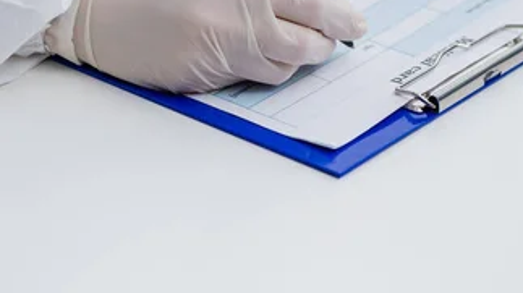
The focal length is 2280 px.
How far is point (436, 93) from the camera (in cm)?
119.6
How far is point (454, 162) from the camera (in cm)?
116.1
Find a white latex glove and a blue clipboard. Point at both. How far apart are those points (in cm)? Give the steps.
White latex glove: pixel (203, 18), depth ~ 121.0 cm
Blue clipboard: pixel (391, 123), depth ~ 118.9 cm
Difference across the image ~ 11.3 cm
Depth difference = 121.0 - 118.9 = 2.1 cm
Total distance = sqrt(difference across the image**2 + depth difference**2) = sqrt(11.3**2 + 2.1**2) = 11.5 cm
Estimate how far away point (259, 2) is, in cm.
121.2
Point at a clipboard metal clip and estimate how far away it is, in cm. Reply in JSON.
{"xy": [473, 70], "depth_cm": 121.4}
